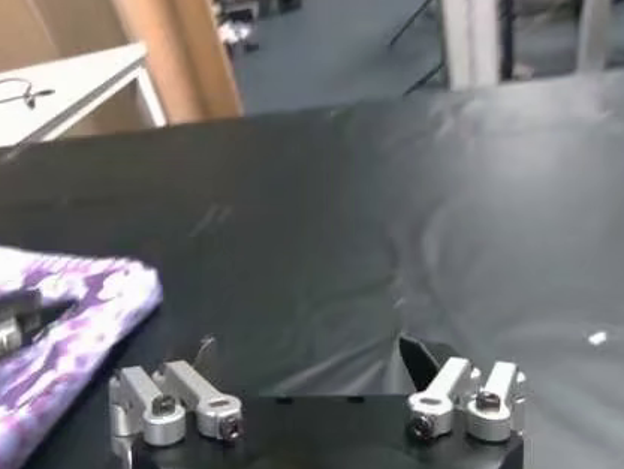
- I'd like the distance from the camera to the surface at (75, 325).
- 33.0cm
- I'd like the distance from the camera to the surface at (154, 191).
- 55.7cm
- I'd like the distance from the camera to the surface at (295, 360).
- 32.0cm
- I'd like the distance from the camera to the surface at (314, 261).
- 39.5cm
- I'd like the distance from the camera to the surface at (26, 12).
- 211.9cm
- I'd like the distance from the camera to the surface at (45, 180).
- 65.7cm
